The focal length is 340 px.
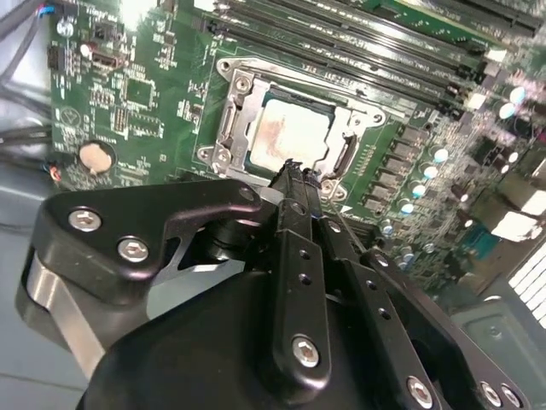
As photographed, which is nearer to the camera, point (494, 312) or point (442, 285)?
point (494, 312)

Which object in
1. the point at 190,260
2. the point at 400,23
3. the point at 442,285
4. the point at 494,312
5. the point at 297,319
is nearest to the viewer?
the point at 297,319

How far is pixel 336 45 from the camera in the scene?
0.591 feet

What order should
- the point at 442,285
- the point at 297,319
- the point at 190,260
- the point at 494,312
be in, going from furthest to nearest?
the point at 442,285 > the point at 494,312 > the point at 190,260 > the point at 297,319

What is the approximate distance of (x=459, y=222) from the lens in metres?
0.240

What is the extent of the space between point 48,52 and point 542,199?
0.292 metres

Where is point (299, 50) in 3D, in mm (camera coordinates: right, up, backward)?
(15, 82, -182)

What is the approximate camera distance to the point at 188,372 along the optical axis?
0.184ft

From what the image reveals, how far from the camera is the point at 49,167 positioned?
8.12 inches

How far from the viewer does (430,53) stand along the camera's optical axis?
180 mm

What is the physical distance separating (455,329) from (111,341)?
3.52 inches

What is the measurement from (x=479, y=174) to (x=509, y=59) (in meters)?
0.070

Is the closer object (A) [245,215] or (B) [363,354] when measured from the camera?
(B) [363,354]

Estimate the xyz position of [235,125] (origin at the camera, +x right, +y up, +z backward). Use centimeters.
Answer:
(-2.1, 4.6, -20.1)

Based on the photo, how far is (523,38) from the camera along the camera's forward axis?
177mm

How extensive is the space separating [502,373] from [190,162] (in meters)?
0.189

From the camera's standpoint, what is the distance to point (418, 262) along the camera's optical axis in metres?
0.260

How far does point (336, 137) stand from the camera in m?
0.202

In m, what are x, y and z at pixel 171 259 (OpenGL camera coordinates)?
(-0.027, -0.015, -0.091)

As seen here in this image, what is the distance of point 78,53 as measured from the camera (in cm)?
18.8

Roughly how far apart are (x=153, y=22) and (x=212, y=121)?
0.060 metres

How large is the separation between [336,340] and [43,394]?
0.129 meters

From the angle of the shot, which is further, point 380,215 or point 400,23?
point 380,215
